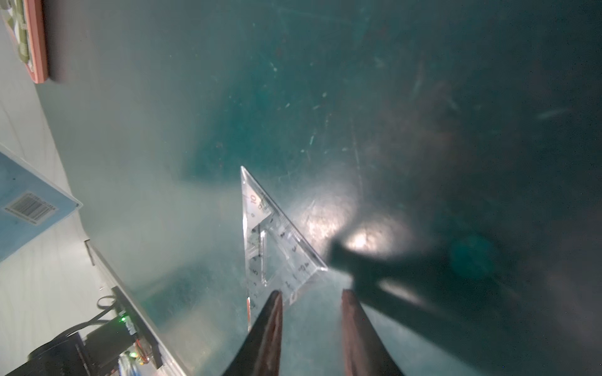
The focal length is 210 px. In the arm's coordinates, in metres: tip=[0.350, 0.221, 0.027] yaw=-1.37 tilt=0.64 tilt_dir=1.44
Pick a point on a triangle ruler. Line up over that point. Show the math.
Triangle ruler: pixel (286, 251)
Where the gripper would land: (326, 281)
Gap right in the image ≈ -0.026 m
Gap up in the image ≈ 0.007 m
Image right, in the arm's axes = (cos(yaw), sin(yaw)) = (cos(-1.37), sin(-1.37)) = (0.199, -0.980)
Image up, in the arm's axes = (-sin(yaw), cos(yaw)) = (0.980, 0.199)
Move = gap right · image right + gap up · image up = -0.026 · (0.199, -0.980) + 0.007 · (0.980, 0.199) = (0.002, 0.027) m
Target = tip + move = (0.350, 0.221) + (0.002, 0.027) = (0.352, 0.248) m
Distance to move = √(0.002² + 0.027²) = 0.027 m
Lined up to begin with (within 0.02 m)? 0.027 ≥ 0.02, so no
